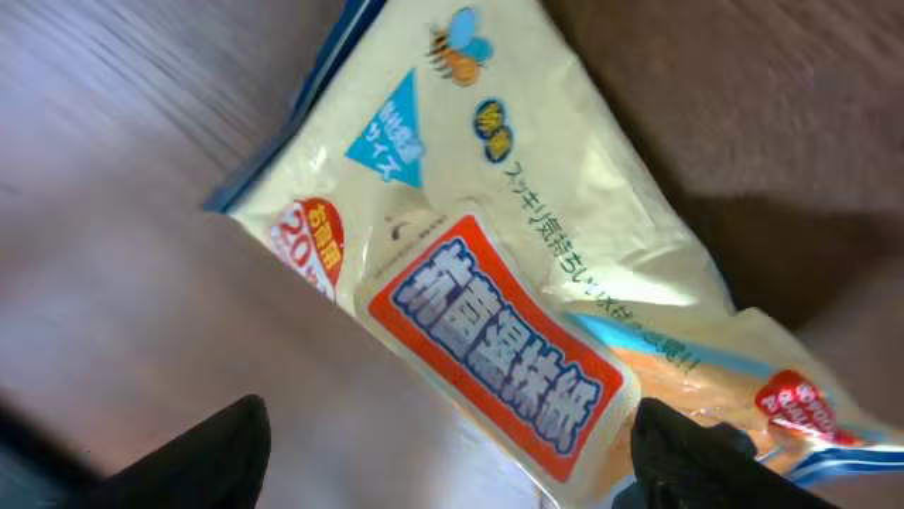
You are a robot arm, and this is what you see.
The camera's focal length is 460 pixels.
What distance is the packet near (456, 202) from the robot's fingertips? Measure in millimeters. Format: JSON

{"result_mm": 69}

